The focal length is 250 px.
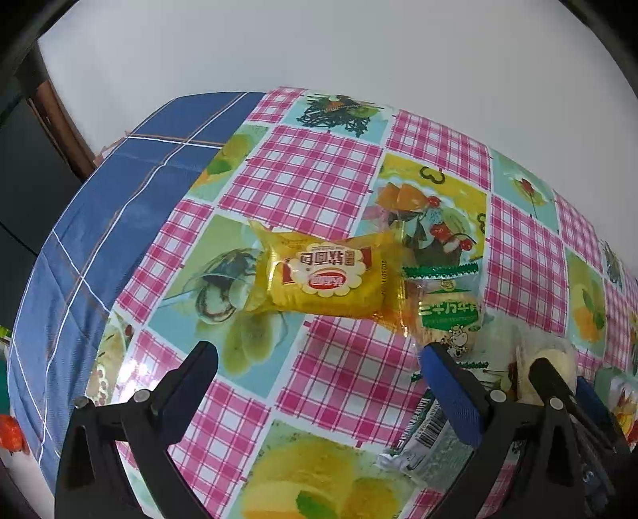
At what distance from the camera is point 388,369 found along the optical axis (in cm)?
15.3

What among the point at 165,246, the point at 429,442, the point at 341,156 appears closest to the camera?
the point at 429,442

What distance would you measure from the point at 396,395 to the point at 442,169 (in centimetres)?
21.3

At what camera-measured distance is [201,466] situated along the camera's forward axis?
0.121 metres

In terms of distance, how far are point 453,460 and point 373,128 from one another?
304 mm

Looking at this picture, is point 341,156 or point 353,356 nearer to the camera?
point 353,356

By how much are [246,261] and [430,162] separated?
20.3cm

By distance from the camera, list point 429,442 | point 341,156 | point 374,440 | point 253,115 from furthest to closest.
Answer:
point 253,115 → point 341,156 → point 374,440 → point 429,442

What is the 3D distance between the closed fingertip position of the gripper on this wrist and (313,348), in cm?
3.3

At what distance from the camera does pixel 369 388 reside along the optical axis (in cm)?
14.8

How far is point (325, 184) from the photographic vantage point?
0.210 meters

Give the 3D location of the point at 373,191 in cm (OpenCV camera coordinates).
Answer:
(5.0, -7.4, 20.5)

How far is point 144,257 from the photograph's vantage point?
7.56 inches

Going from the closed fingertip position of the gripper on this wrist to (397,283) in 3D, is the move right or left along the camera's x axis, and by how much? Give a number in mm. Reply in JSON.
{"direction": "right", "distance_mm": 52}

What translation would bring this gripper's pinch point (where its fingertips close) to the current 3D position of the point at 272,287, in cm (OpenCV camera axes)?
(-2.6, -2.7, 1.2)

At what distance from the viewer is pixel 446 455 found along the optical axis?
102 mm

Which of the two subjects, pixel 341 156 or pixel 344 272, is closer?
pixel 344 272

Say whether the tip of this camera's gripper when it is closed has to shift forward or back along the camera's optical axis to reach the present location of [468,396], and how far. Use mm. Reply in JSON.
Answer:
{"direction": "back", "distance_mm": 67}

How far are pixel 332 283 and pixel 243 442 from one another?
0.405 ft

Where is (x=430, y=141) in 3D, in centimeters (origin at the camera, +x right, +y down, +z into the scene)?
(12.5, -14.8, 22.3)

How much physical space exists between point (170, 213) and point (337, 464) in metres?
0.262

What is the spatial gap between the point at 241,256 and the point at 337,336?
0.096 metres

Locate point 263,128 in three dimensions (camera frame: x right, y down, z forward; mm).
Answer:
(-63, -170, 244)

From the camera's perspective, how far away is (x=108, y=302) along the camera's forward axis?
0.173 m

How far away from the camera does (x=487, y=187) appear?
0.204 metres

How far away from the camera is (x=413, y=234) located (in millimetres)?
189

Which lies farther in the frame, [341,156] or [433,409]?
[341,156]
